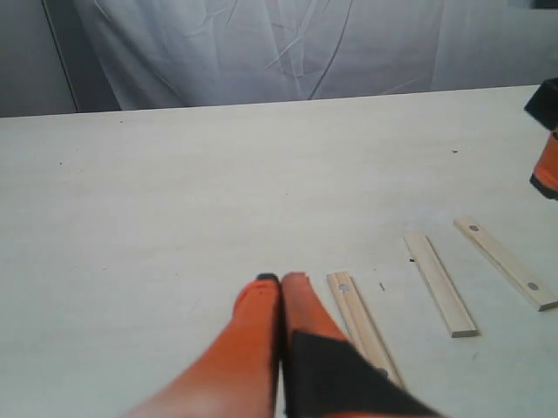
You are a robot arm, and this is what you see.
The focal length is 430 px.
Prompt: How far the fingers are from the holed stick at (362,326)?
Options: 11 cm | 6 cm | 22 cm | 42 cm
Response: 22 cm

